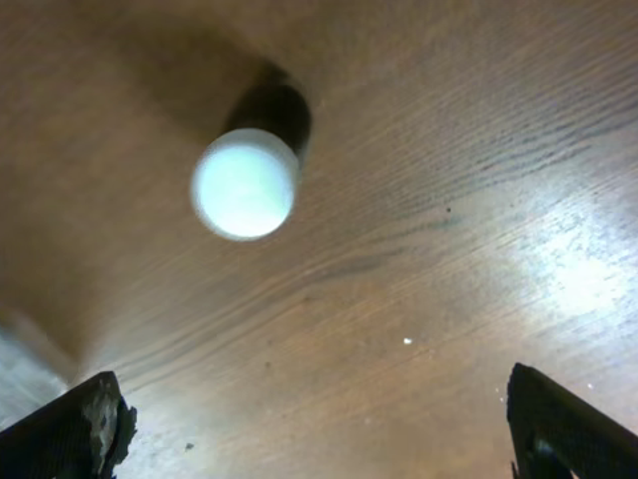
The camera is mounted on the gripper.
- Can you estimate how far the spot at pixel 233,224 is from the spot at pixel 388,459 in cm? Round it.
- Around 28 centimetres
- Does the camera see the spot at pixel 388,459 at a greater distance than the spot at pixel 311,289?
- Yes
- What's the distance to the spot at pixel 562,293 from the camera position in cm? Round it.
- Around 27 centimetres
